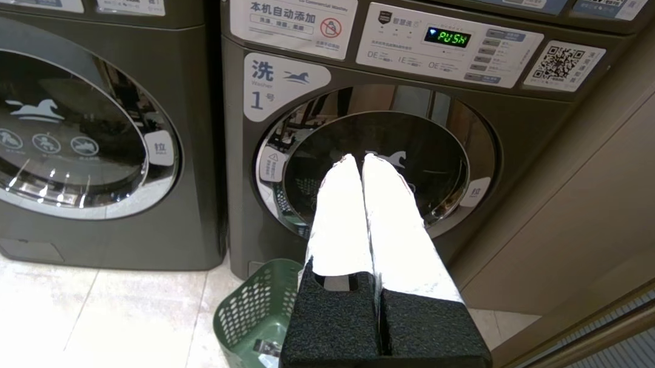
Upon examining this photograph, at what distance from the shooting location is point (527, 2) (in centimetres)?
56.9

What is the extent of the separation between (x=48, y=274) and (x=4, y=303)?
125 millimetres

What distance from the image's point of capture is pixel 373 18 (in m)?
0.59

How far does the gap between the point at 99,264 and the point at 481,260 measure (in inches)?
45.18

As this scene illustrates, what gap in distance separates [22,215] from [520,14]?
1.20 meters

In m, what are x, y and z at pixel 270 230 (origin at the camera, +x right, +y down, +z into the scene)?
(-0.151, 0.121, 1.050)

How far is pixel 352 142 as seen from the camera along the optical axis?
81.2cm

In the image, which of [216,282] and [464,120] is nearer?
[464,120]

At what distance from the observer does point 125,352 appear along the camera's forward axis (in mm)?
1107

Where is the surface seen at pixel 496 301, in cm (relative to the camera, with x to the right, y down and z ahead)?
(56.8, 39.6, 132.8)

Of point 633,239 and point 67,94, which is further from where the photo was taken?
point 633,239

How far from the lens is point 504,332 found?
1.35m

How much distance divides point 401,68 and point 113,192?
0.74 metres

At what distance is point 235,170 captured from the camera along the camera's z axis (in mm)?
900

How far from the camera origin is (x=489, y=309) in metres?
1.37

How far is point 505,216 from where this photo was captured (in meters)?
1.02

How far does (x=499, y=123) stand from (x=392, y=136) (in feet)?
0.67

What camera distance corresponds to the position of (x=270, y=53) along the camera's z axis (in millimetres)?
654

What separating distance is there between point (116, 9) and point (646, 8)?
2.646 feet

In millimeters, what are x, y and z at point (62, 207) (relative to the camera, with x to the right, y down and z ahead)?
(-648, 58, 965)

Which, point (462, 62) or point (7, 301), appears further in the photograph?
point (7, 301)
